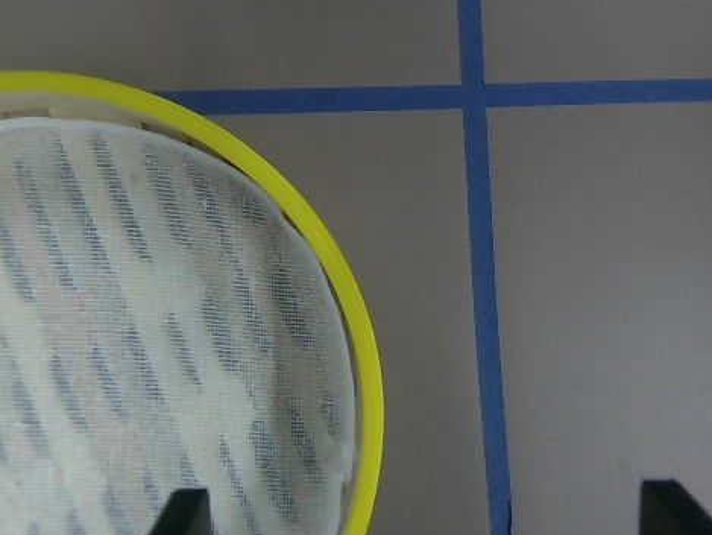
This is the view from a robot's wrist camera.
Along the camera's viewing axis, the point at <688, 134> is 11.5 inches out.
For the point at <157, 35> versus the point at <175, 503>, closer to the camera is the point at <175, 503>.
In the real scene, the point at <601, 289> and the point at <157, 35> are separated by 8.2 inches, point to point.
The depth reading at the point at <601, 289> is 11.6 inches.
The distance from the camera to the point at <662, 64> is 11.4 inches.
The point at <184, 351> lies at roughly 10.1 inches from the camera.
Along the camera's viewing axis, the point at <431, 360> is 11.4 inches out.
